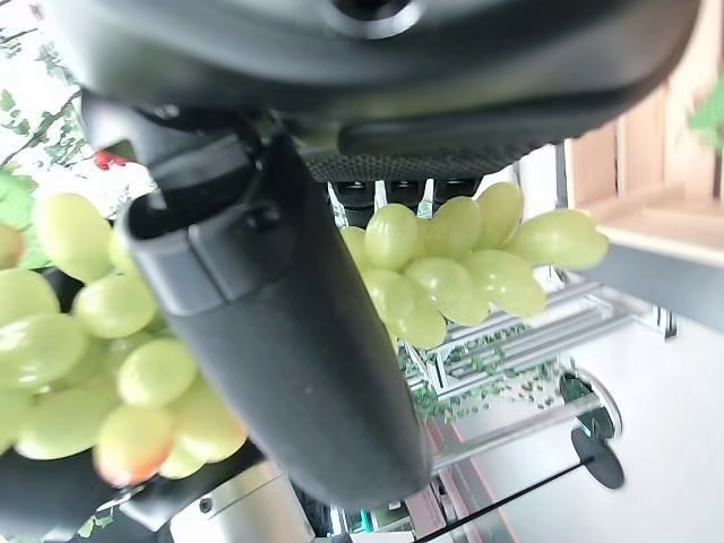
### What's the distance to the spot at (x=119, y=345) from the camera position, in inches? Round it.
4 in

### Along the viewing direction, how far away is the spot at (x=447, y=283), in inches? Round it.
4 in

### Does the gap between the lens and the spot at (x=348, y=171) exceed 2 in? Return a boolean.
true

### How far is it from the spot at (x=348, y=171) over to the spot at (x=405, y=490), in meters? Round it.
0.09 m

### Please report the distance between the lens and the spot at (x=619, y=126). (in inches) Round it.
16 in

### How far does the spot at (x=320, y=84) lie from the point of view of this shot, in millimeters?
48 mm

